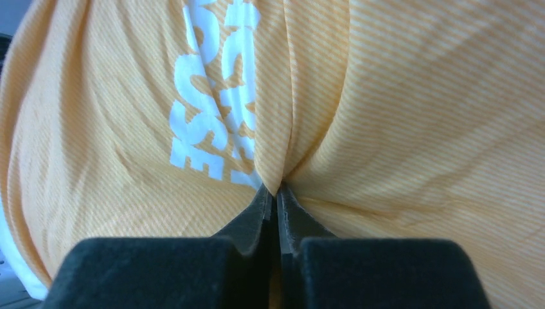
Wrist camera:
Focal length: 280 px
For the fingertips to be even with the yellow fabric at (398, 106), the arm must advance 0.3 inches.
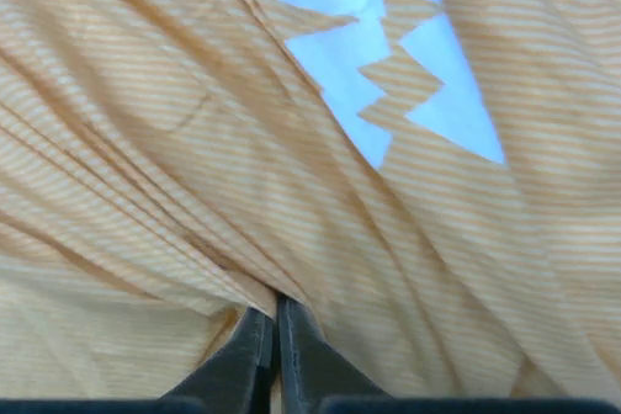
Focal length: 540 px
For the fingertips to be even with the yellow fabric at (26, 251), the arm must advance 0.4 inches.
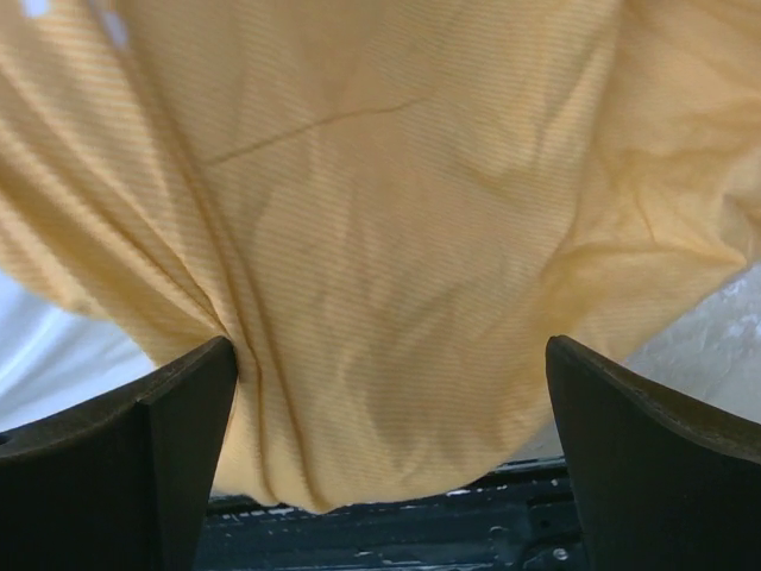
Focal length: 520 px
For the fingertips to be even with the yellow fabric at (520, 179), the arm must advance 2.9 inches.
